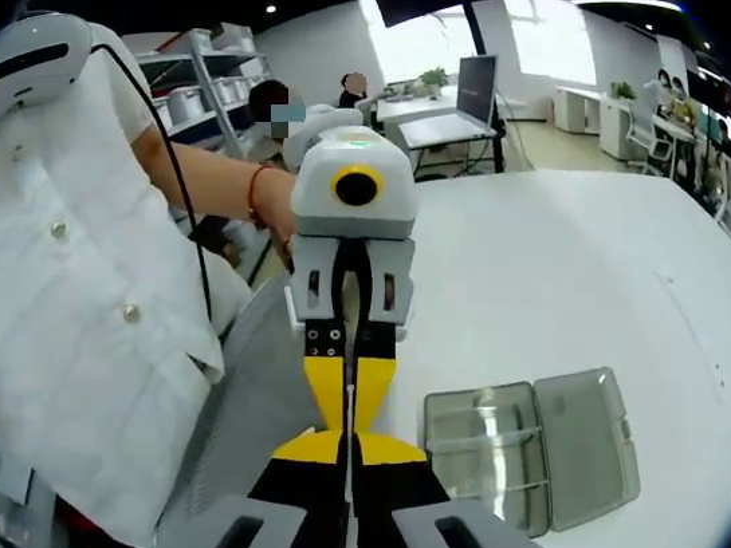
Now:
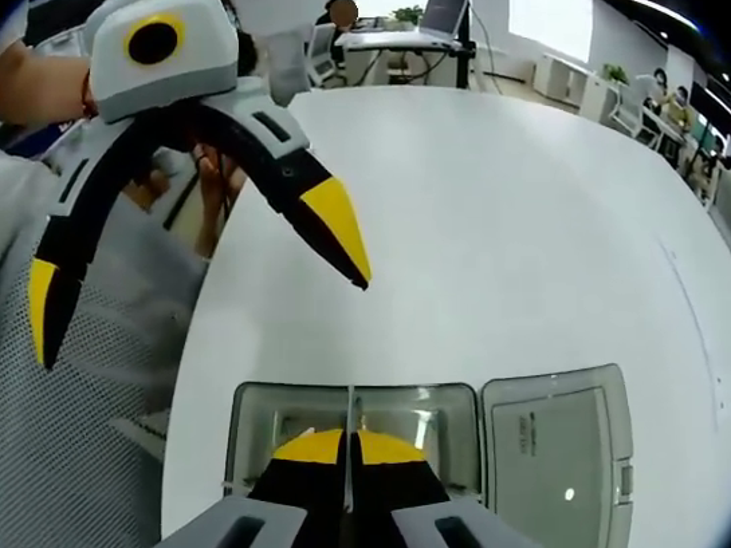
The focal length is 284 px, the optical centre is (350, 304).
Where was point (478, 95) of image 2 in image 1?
[514, 176]
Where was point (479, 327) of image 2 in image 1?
[531, 360]
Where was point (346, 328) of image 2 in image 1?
[462, 369]
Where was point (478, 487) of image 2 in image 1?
[539, 429]
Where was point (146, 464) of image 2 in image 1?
hidden
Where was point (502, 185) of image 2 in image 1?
[539, 265]
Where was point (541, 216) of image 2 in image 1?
[565, 283]
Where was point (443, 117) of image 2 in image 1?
[493, 209]
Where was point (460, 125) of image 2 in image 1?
[506, 215]
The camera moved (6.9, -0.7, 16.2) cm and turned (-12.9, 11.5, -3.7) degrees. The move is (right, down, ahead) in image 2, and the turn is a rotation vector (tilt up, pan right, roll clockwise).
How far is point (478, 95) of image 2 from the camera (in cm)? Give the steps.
Same point in image 1: (514, 176)
Lens distortion: too large to triangulate
Depth ≈ 44.5 cm
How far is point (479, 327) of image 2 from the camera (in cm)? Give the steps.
Same point in image 1: (531, 360)
Lens distortion: too large to triangulate
Depth ≈ 18.4 cm
